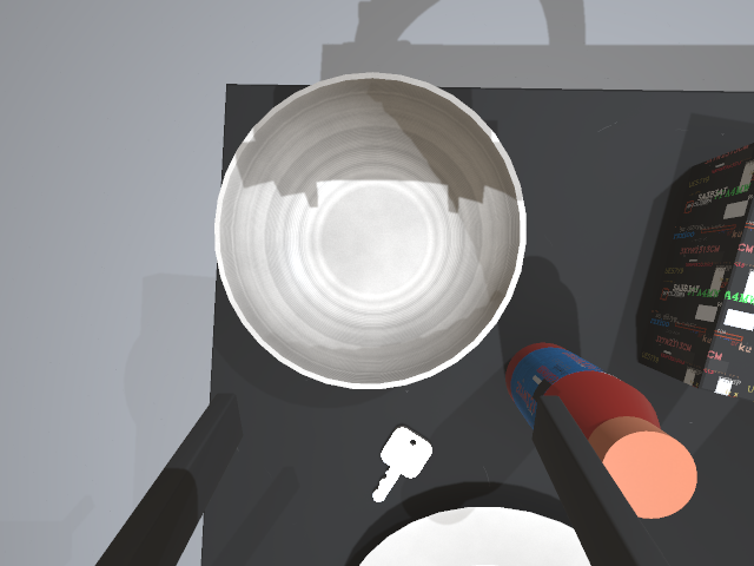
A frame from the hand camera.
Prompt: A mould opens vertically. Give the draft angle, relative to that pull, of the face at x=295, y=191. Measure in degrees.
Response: 52 deg

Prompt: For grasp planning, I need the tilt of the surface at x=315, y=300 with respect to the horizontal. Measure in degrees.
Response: 33 deg

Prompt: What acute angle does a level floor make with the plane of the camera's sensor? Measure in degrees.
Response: 7 deg

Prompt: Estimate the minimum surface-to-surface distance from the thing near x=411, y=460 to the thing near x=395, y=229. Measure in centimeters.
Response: 5.5 centimeters

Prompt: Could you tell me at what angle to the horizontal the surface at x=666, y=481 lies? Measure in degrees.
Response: 0 deg

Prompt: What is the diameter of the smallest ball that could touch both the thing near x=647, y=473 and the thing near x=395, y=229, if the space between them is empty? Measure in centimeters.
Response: 3.2 centimeters

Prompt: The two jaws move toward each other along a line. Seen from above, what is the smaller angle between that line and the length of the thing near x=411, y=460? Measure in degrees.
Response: 58 deg

